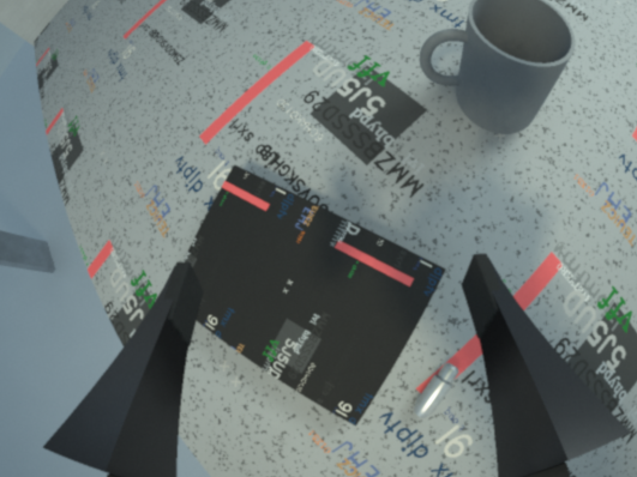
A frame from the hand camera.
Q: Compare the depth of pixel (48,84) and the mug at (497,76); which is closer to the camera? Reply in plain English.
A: Of the two, pixel (48,84) and the mug at (497,76), the one nearest the camera is the mug at (497,76).
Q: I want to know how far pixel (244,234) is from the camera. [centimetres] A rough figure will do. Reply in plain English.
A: Pixel (244,234) appears at a camera distance of 29 cm.
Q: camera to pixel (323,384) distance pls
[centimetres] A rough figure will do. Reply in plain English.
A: Pixel (323,384) lies at roughly 25 cm from the camera.
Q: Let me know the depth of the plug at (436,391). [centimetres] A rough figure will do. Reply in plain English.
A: In camera coordinates, the plug at (436,391) has a depth of 23 cm.
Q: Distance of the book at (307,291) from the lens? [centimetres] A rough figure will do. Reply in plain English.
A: The book at (307,291) is at a depth of 26 cm.
